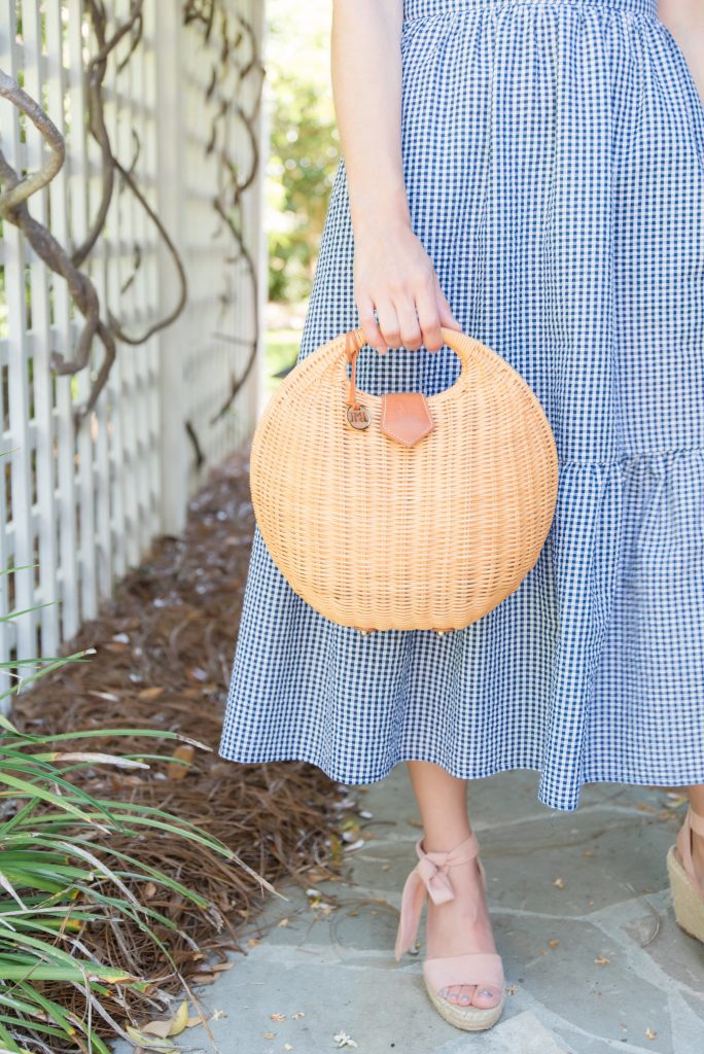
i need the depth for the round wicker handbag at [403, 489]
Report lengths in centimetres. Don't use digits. One hundred sixty centimetres.
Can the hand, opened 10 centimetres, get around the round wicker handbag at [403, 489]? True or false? False.
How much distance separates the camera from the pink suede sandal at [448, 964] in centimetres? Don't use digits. One hundred eighty-five centimetres.
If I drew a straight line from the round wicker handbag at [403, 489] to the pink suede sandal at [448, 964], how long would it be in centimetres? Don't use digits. Fifty-six centimetres.
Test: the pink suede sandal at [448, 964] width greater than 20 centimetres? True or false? False.
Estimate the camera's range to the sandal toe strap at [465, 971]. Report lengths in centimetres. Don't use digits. One hundred eighty-five centimetres.
